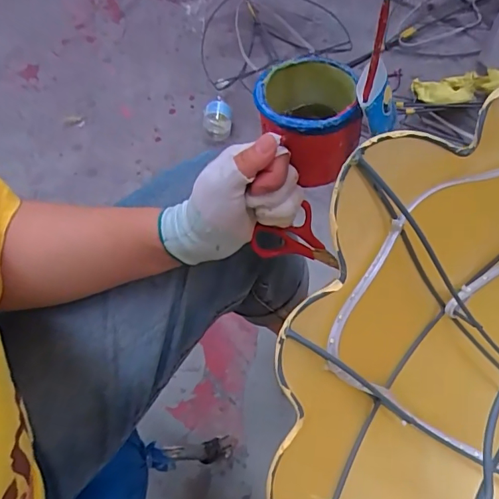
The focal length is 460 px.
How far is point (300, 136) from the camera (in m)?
0.359
